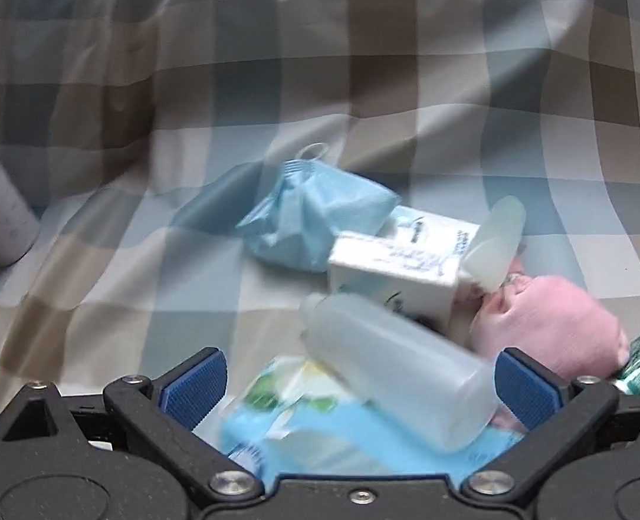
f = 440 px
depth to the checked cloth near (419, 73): 35.6 cm.
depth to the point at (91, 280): 30.5 cm.
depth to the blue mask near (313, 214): 28.2 cm.
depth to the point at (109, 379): 25.7 cm.
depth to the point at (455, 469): 16.5 cm.
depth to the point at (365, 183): 28.7 cm.
